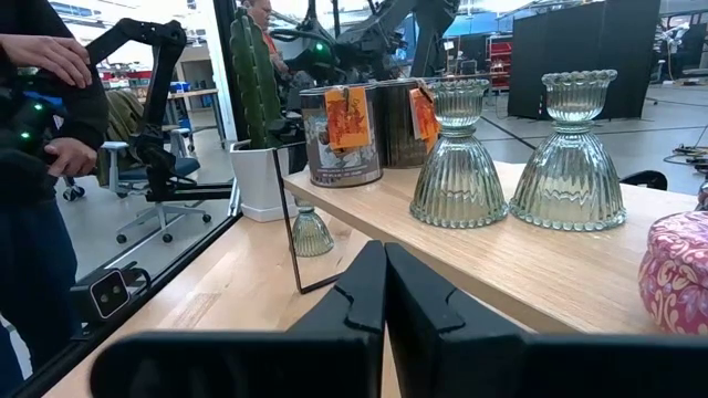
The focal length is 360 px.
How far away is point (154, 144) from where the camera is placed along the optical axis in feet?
2.615

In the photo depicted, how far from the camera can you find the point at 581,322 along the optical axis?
145mm

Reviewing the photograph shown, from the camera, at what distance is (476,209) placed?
246mm

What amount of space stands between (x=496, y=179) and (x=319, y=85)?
35.7 centimetres

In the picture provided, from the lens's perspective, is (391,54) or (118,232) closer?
(391,54)

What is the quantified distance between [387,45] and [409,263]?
21.98 inches

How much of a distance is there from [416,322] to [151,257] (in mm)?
2575

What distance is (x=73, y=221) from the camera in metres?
2.997

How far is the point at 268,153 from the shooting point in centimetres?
63.0

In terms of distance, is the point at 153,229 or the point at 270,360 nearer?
the point at 270,360

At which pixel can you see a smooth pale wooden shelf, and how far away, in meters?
(575, 265), 0.184 meters

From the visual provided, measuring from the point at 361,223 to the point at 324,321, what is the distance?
209 millimetres

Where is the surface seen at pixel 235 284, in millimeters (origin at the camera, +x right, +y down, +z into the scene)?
(-156, 113, 472)

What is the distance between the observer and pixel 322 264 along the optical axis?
503 mm

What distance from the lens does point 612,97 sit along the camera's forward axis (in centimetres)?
446.5

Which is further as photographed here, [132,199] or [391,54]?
[132,199]

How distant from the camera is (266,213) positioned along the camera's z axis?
0.674m

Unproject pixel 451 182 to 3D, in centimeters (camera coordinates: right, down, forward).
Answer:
(6.7, -1.1, 24.5)
